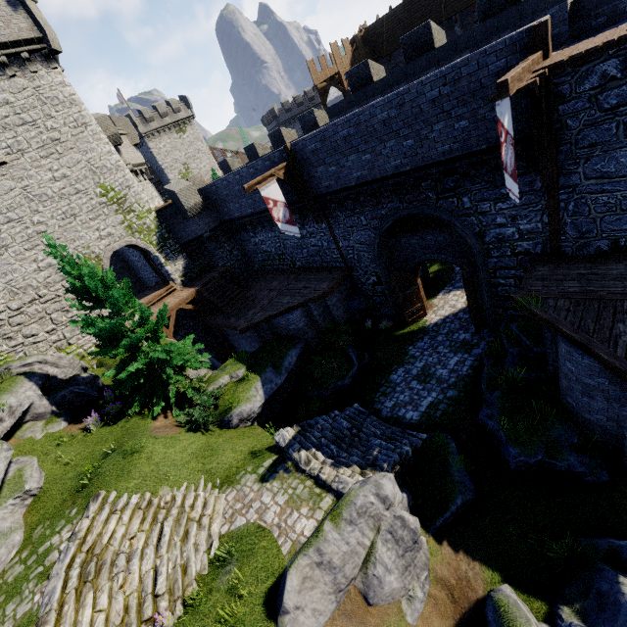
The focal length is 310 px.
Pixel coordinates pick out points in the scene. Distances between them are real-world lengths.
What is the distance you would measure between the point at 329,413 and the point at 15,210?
18799mm

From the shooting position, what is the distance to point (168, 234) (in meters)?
21.3

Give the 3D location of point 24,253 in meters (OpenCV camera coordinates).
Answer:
(-15.15, -3.15, 16.41)

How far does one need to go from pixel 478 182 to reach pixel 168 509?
15.2 m

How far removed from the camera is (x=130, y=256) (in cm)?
2470

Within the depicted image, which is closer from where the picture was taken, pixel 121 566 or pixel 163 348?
pixel 121 566

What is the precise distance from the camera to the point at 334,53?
92.7ft

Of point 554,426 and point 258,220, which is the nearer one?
point 554,426

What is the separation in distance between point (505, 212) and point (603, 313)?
4796 millimetres

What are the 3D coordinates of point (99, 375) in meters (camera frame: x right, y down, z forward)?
(-11.42, 3.32, 16.72)

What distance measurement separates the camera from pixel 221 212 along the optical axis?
71.8 ft

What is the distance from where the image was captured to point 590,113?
8.58 m

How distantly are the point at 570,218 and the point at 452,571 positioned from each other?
1119 centimetres

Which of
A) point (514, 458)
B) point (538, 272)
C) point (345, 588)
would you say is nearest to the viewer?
point (345, 588)

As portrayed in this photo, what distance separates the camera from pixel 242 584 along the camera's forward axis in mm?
7688

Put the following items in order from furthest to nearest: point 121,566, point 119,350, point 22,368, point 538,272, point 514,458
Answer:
1. point 22,368
2. point 119,350
3. point 538,272
4. point 514,458
5. point 121,566

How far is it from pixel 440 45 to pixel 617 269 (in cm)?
1110

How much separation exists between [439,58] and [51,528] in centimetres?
2112

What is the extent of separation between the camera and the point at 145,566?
8.34 meters

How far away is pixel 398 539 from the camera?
306 inches

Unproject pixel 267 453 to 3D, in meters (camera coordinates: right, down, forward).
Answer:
(-1.67, 5.10, 11.46)

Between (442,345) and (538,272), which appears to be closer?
(538,272)

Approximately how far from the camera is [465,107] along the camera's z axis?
32.2 feet
